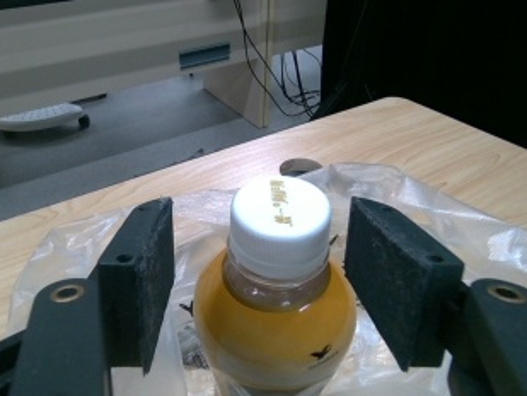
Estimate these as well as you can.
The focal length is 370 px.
Would a ruler show the white cap at column 280, row 205 as wider than 4 cm? No.
The bottle at column 275, row 318 from the white cap at column 280, row 205, distance? Roughly is fine. About 3 cm.
Looking at this photo, what's the depth of the bottle at column 275, row 318? Roughly is fine. About 11 cm.
